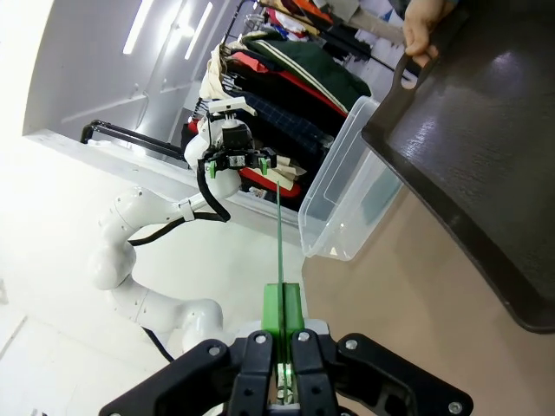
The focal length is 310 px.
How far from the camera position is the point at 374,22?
2362 mm

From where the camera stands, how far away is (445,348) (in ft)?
1.065

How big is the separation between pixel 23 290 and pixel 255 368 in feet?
10.241

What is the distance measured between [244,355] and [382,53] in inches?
139.00

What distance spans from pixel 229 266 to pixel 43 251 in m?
1.494

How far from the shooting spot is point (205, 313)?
33.40 inches

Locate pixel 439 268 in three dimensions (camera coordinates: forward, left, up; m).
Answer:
(0.394, -0.224, -0.073)

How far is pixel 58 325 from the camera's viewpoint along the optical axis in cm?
230.3

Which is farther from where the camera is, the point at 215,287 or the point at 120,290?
the point at 215,287

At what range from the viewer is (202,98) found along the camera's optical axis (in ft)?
5.771

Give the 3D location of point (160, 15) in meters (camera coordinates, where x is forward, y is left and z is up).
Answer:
(2.888, 1.340, 2.287)

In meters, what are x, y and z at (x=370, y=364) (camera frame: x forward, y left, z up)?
(0.100, -0.033, -0.053)

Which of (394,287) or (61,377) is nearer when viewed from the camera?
(394,287)

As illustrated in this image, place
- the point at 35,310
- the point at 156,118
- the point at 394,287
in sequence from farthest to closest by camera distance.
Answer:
the point at 156,118
the point at 35,310
the point at 394,287

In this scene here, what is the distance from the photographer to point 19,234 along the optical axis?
185.7cm

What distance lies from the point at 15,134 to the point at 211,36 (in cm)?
510.4

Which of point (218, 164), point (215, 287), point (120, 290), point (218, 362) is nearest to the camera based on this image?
point (218, 362)

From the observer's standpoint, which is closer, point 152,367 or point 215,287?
point 215,287

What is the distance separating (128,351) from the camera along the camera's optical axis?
2418 mm

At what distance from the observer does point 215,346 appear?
0.376 ft

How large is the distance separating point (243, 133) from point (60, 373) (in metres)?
2.846

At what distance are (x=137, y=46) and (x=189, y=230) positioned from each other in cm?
231.2

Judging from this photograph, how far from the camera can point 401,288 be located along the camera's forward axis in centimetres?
45.7
